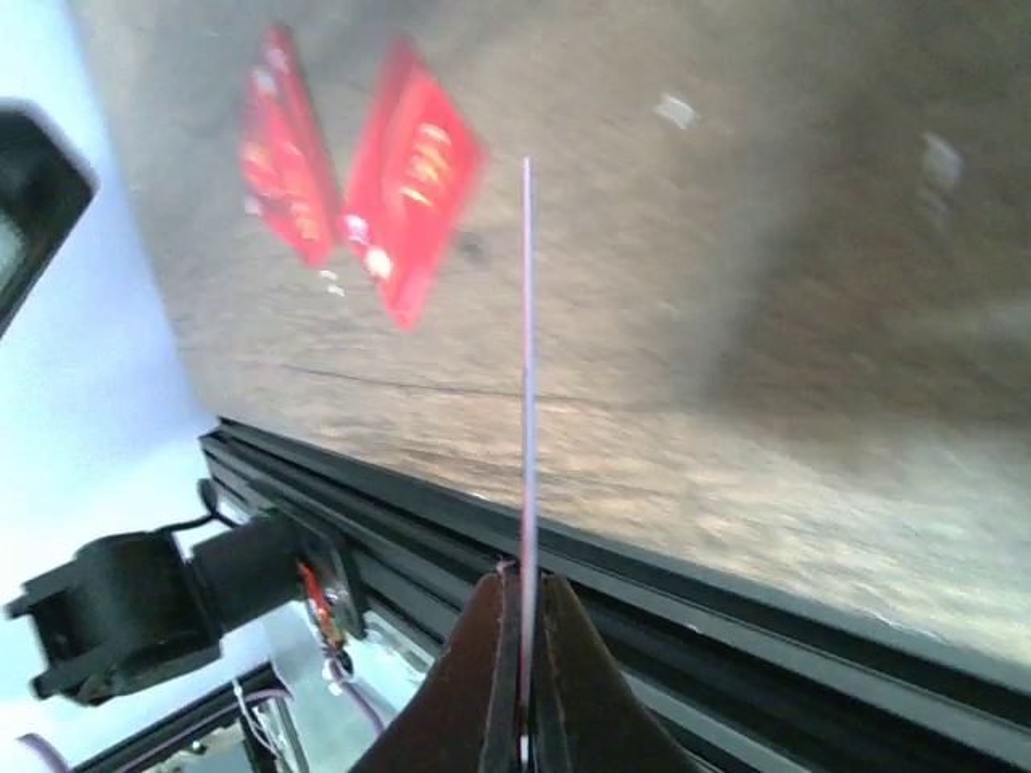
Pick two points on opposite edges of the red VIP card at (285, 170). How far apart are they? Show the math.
True size ≈ 8.6 cm
Edge pixels: (261, 52), (303, 259)
Size in pixels = √((303 - 261)² + (259 - 52)²) = 211 px
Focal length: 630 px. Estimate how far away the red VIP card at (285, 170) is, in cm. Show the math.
Distance from the camera = focal length × true size / size in pixels = 630 × 8.6 / 211 = 25.7 cm
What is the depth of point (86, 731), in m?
0.615
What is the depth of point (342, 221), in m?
0.247
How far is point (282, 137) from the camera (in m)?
0.266
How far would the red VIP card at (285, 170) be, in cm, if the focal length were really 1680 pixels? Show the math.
Distance from the camera = focal length × true size / size in pixels = 1680 × 8.6 / 211 = 68.5 cm
